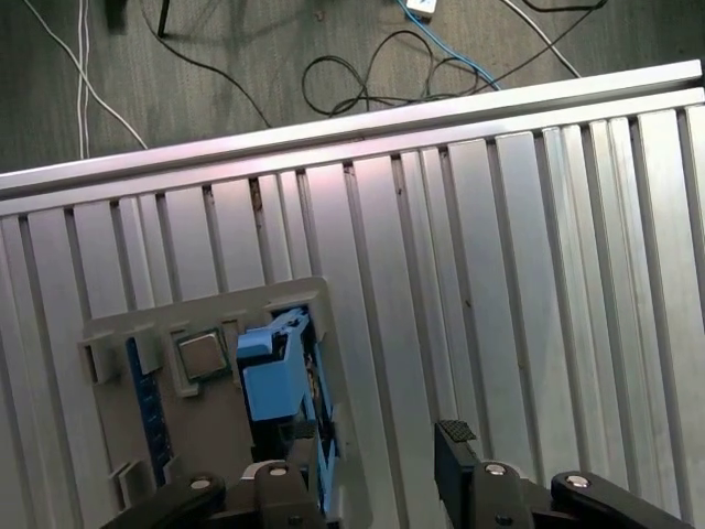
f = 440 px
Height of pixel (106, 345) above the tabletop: 2.0 cm
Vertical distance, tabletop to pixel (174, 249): 0.0 cm
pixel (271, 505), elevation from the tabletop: 27.3 cm
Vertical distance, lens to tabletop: 36.6 cm
